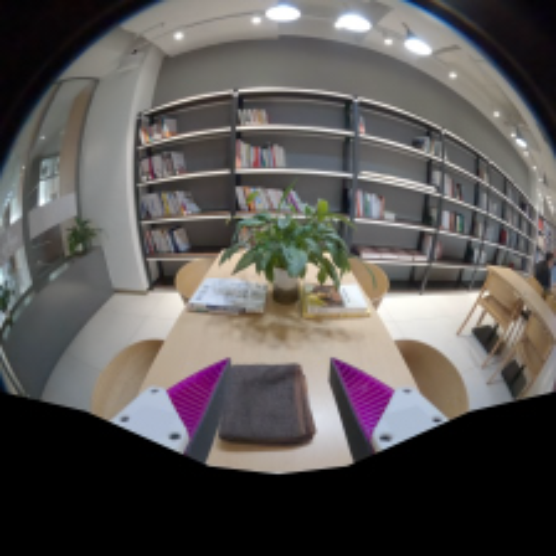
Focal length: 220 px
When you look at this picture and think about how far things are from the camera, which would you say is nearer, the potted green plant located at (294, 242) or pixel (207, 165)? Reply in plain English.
Closer: the potted green plant located at (294, 242)
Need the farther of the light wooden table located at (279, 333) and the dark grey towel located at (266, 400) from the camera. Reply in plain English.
The light wooden table, by depth.
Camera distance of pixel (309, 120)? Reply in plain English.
It's about 1.679 m away.
